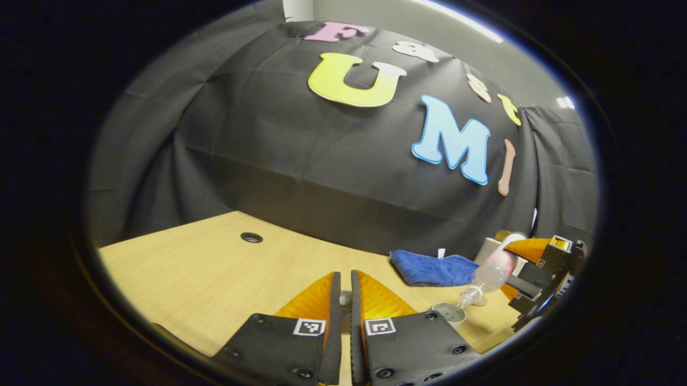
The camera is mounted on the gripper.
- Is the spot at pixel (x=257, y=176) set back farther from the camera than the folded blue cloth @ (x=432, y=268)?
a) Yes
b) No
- a
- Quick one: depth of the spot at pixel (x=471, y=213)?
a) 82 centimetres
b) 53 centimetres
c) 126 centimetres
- b
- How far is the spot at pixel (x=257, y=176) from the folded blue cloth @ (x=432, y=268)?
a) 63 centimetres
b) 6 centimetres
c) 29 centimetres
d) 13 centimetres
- a
